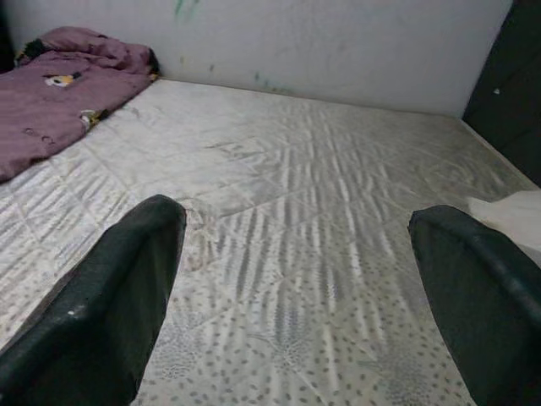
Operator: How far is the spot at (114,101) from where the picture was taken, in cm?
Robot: The camera sees the spot at (114,101) at a depth of 110.5 cm.
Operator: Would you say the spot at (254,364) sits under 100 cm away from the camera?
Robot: yep
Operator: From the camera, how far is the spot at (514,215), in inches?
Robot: The z-distance from the camera to the spot at (514,215) is 27.1 in.
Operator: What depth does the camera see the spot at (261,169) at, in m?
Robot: The spot at (261,169) is at a depth of 0.891 m.
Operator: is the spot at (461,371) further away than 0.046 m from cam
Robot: yep
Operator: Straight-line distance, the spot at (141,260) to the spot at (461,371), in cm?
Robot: Between the spot at (141,260) and the spot at (461,371), the distance is 7.7 cm.
